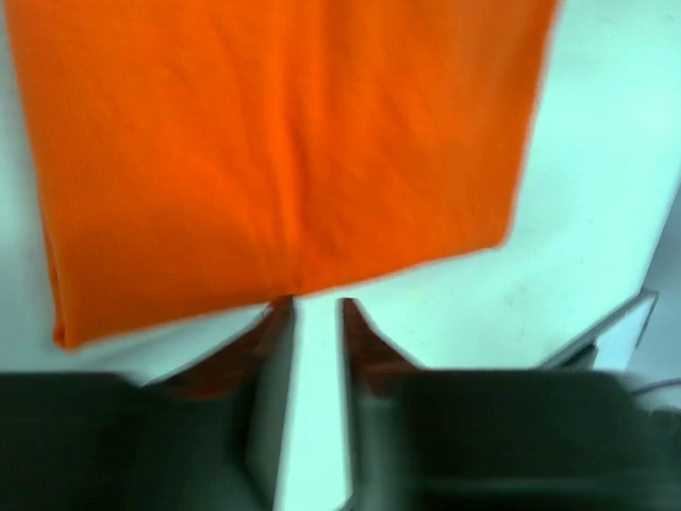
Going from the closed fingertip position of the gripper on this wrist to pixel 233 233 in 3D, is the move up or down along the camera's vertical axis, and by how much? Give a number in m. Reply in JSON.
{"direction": "up", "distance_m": 0.025}

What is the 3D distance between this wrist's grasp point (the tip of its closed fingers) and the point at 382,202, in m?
0.05

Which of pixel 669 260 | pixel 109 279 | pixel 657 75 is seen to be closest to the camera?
pixel 109 279

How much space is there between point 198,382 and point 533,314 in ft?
1.09

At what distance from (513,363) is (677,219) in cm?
37.6

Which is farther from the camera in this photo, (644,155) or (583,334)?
(583,334)

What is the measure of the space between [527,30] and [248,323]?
0.18 metres

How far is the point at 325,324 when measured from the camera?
7.74 inches

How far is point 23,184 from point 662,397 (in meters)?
0.13

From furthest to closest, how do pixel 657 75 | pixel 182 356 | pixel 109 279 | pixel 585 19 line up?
1. pixel 657 75
2. pixel 585 19
3. pixel 109 279
4. pixel 182 356

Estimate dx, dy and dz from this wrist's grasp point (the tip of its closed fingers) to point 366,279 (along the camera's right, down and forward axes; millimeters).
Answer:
(20, -8, 32)

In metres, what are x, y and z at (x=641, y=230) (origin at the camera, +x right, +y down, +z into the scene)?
(0.343, -0.032, 0.459)

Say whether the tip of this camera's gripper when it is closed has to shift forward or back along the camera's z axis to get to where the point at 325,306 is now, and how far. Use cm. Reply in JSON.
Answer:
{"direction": "forward", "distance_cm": 4.3}

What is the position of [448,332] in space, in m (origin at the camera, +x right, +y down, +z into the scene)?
(0.076, 0.048, 0.272)

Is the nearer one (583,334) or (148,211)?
(148,211)

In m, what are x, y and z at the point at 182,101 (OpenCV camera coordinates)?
(-0.042, -0.044, 0.116)

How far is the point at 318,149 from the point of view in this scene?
0.14 metres

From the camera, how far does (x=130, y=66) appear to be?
106 mm

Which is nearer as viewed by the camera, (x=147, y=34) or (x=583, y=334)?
(x=147, y=34)

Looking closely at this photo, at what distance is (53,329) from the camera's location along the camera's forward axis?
119 millimetres

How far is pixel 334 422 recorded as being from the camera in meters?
0.23

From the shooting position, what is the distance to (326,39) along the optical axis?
0.13 metres

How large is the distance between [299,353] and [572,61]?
0.24m

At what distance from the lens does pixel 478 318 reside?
0.29m

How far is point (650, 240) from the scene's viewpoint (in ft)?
1.64

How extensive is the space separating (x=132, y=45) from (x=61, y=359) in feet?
0.31

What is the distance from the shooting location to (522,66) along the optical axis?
0.635 ft
